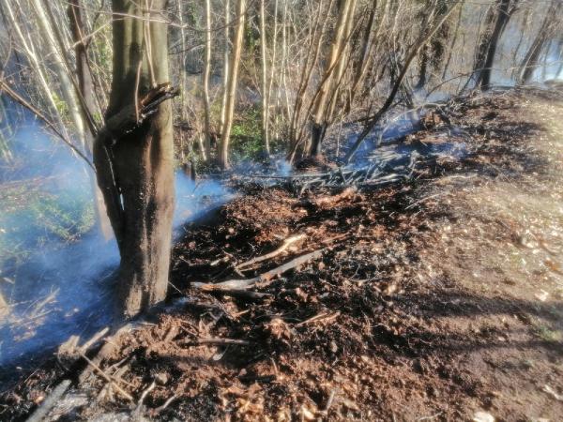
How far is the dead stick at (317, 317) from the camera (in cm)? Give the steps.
Edge pixels: (295, 325), (340, 314)
Physical size ≈ 33.0 cm
Apparent size = √((340 − 295)² + (325 − 314)²) = 46 px
Focal length ≈ 360 px
Distance = focal length × physical size ÷ apparent size = 360 × 33.0 ÷ 46 = 258.3 cm
